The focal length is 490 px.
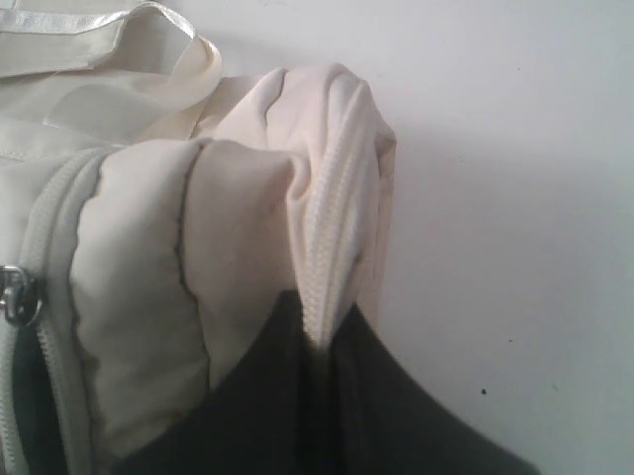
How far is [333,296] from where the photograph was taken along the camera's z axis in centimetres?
11.3

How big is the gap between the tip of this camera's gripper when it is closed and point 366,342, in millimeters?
28

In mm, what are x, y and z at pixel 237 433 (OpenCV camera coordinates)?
(-10, 29, 65)

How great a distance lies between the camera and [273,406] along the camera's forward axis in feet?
0.239

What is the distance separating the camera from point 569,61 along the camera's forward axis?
35.2cm

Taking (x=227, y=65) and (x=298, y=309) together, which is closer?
(x=298, y=309)

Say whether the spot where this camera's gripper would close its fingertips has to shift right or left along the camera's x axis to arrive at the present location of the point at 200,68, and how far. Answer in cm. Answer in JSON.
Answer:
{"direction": "left", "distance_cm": 7.6}

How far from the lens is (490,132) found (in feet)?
1.120

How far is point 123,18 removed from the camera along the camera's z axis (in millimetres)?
350

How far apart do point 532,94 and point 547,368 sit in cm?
18.5

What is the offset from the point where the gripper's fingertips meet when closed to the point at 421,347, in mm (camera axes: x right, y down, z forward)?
(66, 49, 186)

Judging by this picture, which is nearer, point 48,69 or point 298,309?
point 298,309

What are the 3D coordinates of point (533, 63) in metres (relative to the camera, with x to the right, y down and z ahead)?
(0.156, -0.111, 0.354)

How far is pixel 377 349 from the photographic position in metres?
0.093

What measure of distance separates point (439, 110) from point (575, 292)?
0.491 ft

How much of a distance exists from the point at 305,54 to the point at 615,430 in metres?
0.317

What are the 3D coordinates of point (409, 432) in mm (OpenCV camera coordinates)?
(13, 30, 68)

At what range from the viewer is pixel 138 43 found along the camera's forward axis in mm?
355

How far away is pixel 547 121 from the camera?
0.341 m

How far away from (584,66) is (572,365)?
207 mm

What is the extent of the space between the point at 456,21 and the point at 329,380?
0.346 m

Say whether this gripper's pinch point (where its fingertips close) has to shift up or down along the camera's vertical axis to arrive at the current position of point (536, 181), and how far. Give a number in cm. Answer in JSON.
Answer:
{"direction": "up", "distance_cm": 5.7}

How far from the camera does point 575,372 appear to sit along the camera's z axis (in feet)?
0.970

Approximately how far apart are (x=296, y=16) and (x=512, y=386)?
0.987 feet
